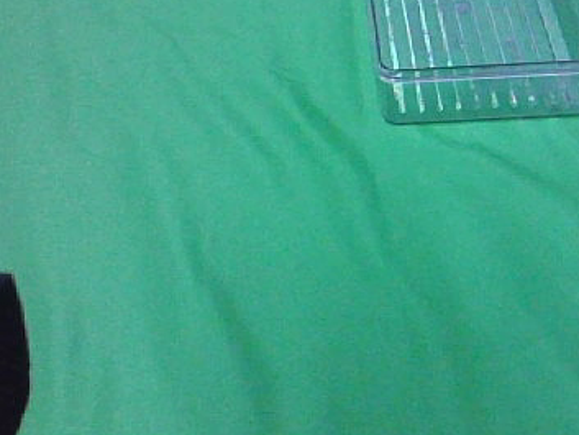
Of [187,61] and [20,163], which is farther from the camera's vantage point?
[187,61]

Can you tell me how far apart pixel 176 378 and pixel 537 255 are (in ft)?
0.607

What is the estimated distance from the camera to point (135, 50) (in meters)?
0.500

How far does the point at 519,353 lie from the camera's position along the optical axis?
38.2 cm

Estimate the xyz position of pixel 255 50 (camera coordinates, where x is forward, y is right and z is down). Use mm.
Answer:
(495, -22, -103)

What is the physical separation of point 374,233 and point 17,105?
0.728 ft

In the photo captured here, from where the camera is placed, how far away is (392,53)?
0.487m

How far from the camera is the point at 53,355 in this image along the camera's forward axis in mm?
396

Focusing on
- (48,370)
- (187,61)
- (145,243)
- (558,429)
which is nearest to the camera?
(558,429)

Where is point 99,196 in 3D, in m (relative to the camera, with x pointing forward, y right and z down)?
(0.442, -0.101, -0.012)

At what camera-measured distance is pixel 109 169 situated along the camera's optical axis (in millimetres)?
451

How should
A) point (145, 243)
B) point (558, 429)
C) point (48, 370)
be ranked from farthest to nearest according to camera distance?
point (145, 243) → point (48, 370) → point (558, 429)

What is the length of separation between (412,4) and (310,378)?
256mm

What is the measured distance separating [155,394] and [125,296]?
5.2cm

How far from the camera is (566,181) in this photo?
43.1cm

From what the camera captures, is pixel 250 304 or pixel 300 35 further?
pixel 300 35

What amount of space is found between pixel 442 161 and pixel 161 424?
7.68 inches

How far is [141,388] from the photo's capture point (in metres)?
0.385

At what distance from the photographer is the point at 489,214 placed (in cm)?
42.3

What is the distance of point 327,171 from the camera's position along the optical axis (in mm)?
443

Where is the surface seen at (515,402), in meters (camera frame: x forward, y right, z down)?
(0.371, 0.101, 0.082)

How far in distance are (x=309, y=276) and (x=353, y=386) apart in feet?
0.193

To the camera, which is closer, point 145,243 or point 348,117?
point 145,243
